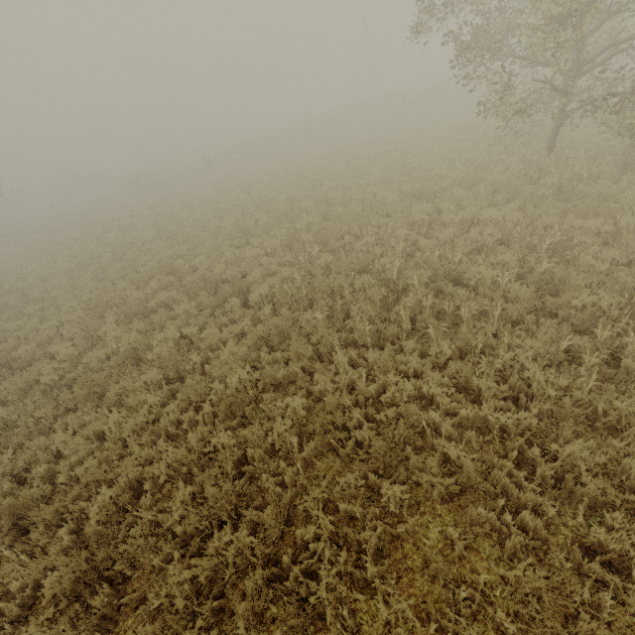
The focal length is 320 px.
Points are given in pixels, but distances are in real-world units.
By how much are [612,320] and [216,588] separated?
7353 mm

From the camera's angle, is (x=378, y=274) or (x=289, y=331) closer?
(x=289, y=331)

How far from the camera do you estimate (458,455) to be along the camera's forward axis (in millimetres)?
4457

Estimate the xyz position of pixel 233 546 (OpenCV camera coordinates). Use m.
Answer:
(-0.98, 2.67, 3.70)

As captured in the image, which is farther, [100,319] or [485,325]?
[100,319]

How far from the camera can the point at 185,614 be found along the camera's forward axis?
353cm

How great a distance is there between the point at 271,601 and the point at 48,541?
370cm

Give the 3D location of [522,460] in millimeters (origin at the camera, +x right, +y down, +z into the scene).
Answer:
(2712, 1898, 4203)

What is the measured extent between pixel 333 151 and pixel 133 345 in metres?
20.1

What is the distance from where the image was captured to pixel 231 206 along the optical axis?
1736cm

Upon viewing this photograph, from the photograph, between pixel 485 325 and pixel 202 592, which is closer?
pixel 202 592

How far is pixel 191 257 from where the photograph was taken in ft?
42.6

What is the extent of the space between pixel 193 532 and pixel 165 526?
1.26ft

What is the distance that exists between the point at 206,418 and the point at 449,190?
10.9m

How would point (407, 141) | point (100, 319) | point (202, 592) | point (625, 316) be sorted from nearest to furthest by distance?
point (202, 592) → point (625, 316) → point (100, 319) → point (407, 141)

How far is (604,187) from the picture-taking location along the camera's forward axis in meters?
8.16

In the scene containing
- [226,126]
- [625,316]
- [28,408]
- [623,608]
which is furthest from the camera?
[226,126]

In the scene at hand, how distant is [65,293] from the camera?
13523mm

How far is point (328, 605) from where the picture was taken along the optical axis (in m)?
3.47

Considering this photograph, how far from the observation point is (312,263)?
9828 mm
